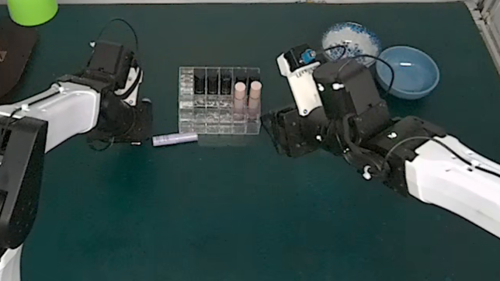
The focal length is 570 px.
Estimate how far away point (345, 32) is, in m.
1.136
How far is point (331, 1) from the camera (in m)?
1.272
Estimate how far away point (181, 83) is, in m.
1.038
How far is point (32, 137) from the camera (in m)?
0.547
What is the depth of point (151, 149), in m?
0.999
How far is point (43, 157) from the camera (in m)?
0.566
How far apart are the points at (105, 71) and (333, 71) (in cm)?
33.9
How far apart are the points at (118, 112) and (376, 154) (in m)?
0.362
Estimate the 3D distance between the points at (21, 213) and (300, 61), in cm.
41.0
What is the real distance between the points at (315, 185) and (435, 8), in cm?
54.4
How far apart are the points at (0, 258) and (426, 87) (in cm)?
81.2
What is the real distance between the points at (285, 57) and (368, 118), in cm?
16.4
